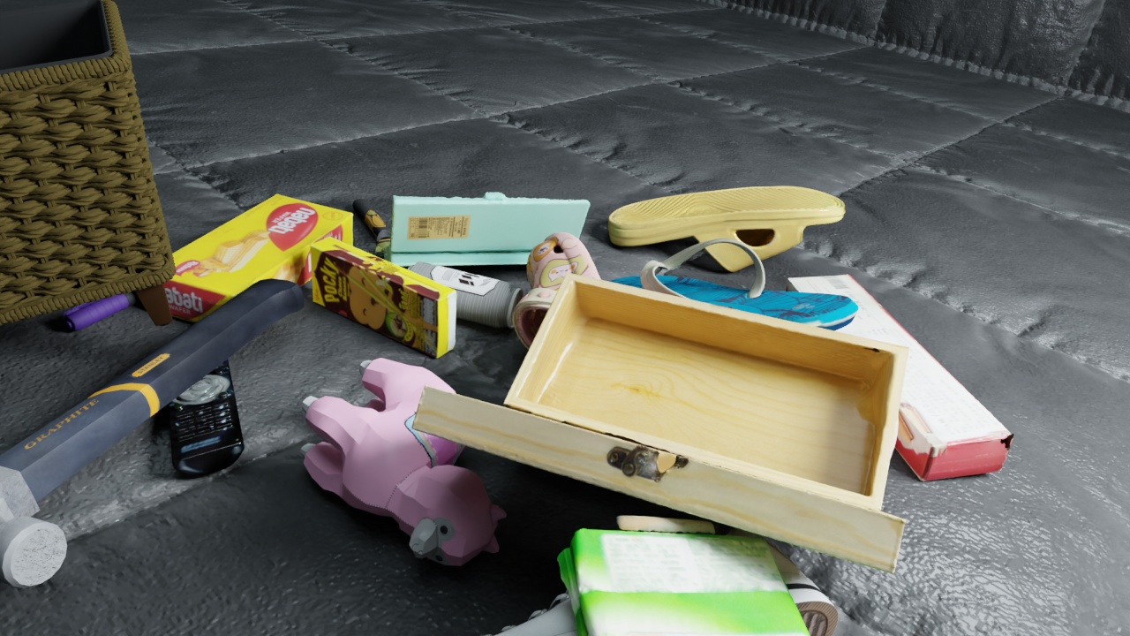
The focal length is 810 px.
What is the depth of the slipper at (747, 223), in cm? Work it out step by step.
Edge pixels: (610, 240), (844, 215)
Physical span parallel to the image plane: about 27.1 cm
Apparent span = sqrt((844 - 610)^2 + (240 - 215)^2) = 235 px
Depth = focal length * physical span / apparent span = 810 * 27.1 / 235 = 93.4 cm
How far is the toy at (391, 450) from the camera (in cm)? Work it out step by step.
Edge pixels: (366, 360), (454, 566)
Physical span parallel to the image plane: about 14.9 cm
Apparent span = sqrt((454 - 366)^2 + (566 - 360)^2) = 224 px
Depth = focal length * physical span / apparent span = 810 * 14.9 / 224 = 53.9 cm
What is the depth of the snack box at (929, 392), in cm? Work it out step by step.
Edge pixels: (789, 278), (985, 474)
Physical span parallel to the image plane: about 25.5 cm
Apparent span = sqrt((985 - 789)^2 + (474 - 278)^2) = 277 px
Depth = focal length * physical span / apparent span = 810 * 25.5 / 277 = 74.6 cm
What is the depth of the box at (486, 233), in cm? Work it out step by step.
Edge pixels: (390, 229), (583, 228)
Physical span parallel to the image plane: about 18.9 cm
Apparent span = sqrt((583 - 390)^2 + (229 - 228)^2) = 193 px
Depth = focal length * physical span / apparent span = 810 * 18.9 / 193 = 79.3 cm
